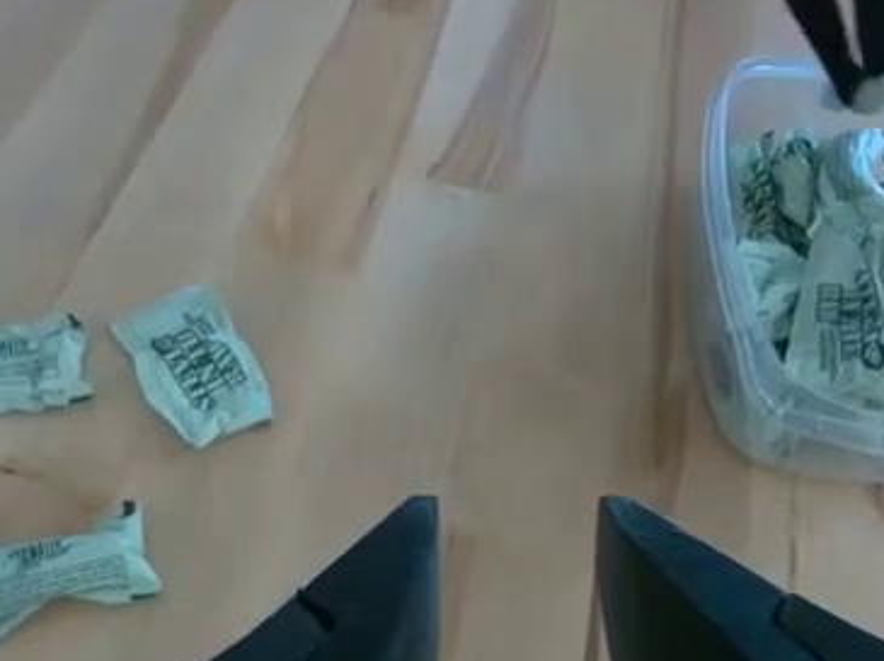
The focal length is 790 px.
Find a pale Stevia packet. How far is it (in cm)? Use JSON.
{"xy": [199, 371], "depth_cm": 22.7}
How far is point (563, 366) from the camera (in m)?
0.247
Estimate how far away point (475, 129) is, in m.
0.298
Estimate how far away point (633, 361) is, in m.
0.251
